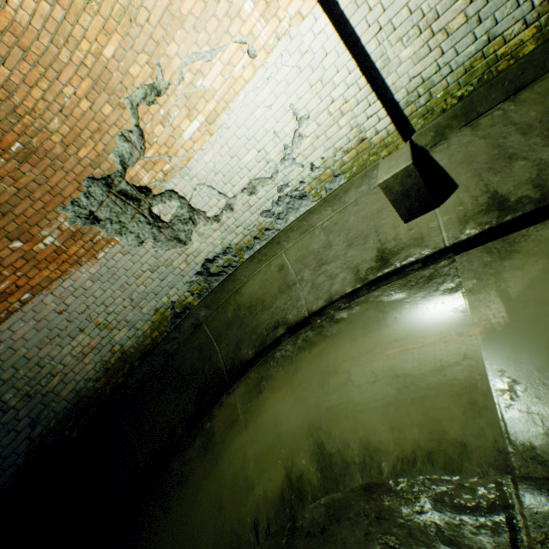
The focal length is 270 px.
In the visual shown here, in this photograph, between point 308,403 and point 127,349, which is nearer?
point 308,403

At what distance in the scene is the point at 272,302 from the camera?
3758mm

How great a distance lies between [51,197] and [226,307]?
9.07 ft

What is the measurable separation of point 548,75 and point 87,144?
16.3 ft

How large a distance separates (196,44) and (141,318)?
367 centimetres

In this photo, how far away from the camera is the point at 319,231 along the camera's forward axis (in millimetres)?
3775

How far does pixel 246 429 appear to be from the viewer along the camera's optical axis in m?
2.51

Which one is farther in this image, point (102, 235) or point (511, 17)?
point (102, 235)

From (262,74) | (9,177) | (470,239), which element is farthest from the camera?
(9,177)

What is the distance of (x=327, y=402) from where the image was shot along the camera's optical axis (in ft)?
6.86

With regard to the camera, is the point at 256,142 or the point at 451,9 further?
the point at 256,142

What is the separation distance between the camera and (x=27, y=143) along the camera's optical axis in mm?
3338

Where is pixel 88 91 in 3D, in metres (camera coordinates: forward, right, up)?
(3.28, -2.22, 2.19)

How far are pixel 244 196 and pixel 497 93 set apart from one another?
2938mm

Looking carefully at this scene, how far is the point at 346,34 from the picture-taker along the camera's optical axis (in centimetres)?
275

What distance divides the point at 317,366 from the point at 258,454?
842 mm

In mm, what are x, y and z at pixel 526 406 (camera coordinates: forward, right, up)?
(1268, 1163, -608)

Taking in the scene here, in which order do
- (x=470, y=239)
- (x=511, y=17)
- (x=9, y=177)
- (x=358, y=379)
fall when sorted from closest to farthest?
(x=358, y=379), (x=470, y=239), (x=511, y=17), (x=9, y=177)

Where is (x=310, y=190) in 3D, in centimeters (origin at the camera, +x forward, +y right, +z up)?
(377, 49, 115)

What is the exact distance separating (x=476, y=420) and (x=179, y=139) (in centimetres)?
408

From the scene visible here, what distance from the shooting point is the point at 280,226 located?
412 cm

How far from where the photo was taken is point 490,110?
2.68 m

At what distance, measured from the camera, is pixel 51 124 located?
3350 millimetres
